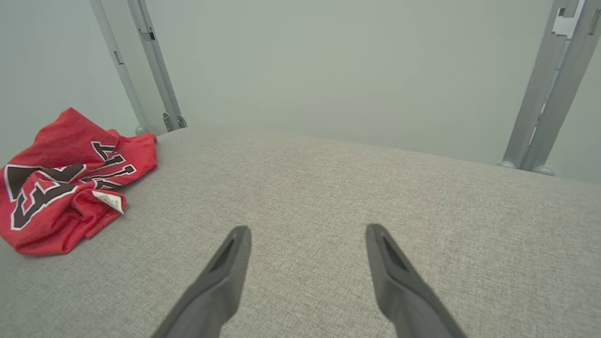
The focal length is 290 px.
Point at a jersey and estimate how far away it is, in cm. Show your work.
Location: (62, 194)
Edges: (8, 243), (120, 134)
Size in pixels = sqrt((120 - 8)^2 + (243 - 134)^2) = 156 px
Real size ≈ 16.0 cm
Distance = focal length * real size / size in pixels = 290 * 16.0 / 156 = 29.7 cm
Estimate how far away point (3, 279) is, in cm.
25.7
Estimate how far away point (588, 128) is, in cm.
47.9
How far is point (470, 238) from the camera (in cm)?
22.8
